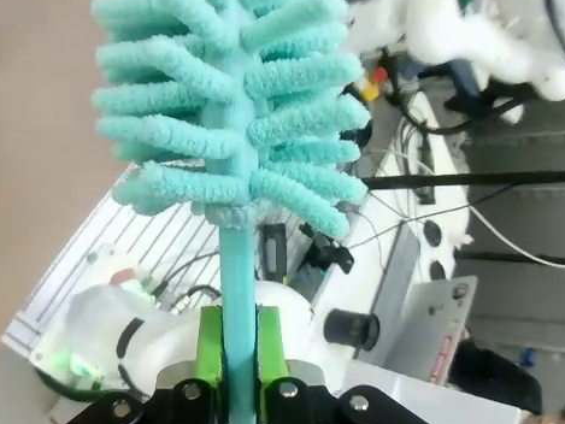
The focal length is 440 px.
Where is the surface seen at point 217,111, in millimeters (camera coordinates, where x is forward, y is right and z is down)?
(102, -15, -24)

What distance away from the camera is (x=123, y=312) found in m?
0.575

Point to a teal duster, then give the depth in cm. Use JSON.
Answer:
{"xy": [233, 72], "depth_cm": 10.1}

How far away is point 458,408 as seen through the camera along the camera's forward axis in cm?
63.8

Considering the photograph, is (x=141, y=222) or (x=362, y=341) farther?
(x=362, y=341)

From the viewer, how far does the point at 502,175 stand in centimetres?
57.0

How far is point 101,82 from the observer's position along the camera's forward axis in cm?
53.5

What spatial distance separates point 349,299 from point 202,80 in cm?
96.5

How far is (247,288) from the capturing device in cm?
12.0

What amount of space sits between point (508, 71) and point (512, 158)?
270.6cm

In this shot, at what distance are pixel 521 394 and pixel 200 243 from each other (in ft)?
4.572

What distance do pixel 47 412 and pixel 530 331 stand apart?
8.458 feet

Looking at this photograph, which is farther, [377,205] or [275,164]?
[377,205]

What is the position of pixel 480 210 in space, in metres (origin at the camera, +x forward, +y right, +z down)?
(3.136, 1.519, -0.021)

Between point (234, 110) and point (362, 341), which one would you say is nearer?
point (234, 110)

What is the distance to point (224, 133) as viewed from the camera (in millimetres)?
102

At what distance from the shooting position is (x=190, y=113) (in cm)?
10.4

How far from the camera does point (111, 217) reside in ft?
2.284
